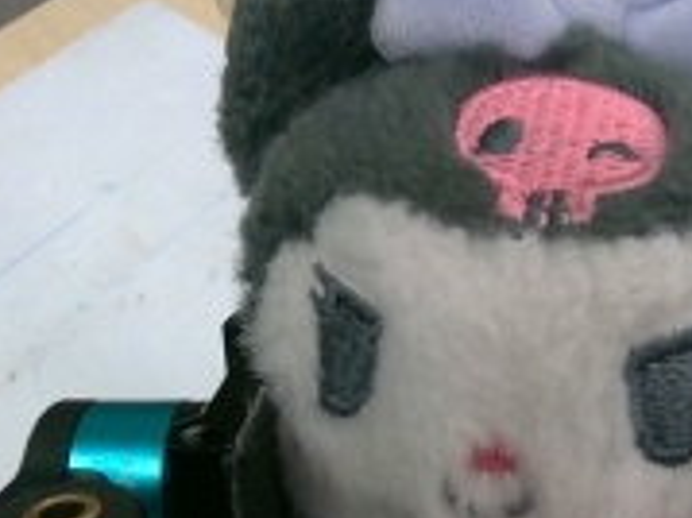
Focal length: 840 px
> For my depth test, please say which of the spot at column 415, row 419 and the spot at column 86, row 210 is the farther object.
the spot at column 86, row 210
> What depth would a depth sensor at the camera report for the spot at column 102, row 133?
0.491 m
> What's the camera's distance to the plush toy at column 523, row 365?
0.060 m
